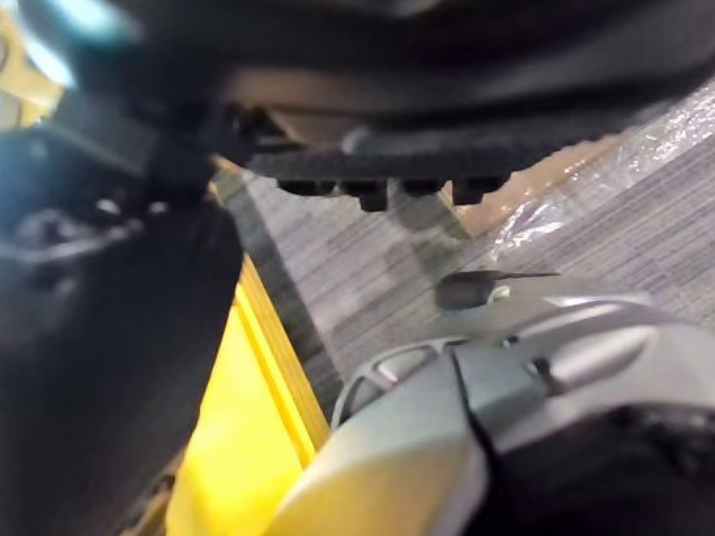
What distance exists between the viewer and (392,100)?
0.151 feet

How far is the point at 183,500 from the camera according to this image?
0.503 m

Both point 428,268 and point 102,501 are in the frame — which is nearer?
point 102,501

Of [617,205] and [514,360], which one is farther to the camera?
[617,205]

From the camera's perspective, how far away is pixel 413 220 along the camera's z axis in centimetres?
65.0

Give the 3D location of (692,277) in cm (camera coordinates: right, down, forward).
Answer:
(43.8, 1.3, 52.5)

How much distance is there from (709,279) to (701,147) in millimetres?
174

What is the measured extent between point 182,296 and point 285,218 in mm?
694

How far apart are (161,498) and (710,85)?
2.399ft

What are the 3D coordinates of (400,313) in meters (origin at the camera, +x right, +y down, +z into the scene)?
(0.070, 0.075, 0.653)

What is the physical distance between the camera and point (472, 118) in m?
0.050

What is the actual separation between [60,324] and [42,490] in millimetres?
16

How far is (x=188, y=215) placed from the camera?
46 millimetres

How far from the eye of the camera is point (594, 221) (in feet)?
1.845

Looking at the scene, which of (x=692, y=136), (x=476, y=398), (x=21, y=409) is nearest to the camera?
(x=21, y=409)

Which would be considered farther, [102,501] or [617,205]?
[617,205]

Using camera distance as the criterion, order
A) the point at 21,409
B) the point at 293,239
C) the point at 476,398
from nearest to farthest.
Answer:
the point at 21,409 < the point at 476,398 < the point at 293,239

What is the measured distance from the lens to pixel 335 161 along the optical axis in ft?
0.203

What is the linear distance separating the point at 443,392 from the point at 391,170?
1.48 inches

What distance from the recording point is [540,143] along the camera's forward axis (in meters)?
0.058

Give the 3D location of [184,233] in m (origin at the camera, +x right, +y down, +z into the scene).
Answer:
(-0.020, -0.004, 0.046)

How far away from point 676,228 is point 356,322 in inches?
18.61

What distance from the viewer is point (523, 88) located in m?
0.046
